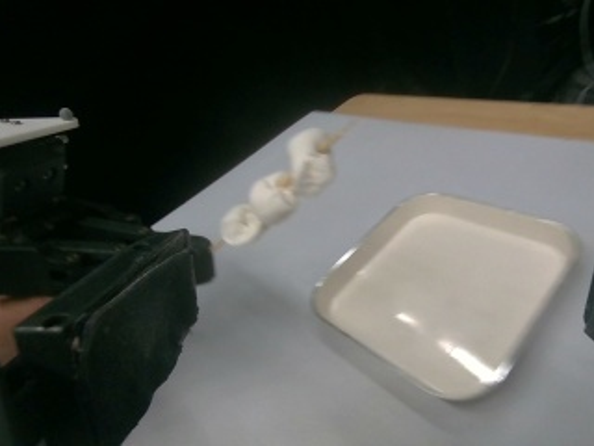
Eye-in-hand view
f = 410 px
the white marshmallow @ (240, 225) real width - 2.0 centimetres
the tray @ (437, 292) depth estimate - 29.0 centimetres
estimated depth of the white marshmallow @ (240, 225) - 20.0 centimetres
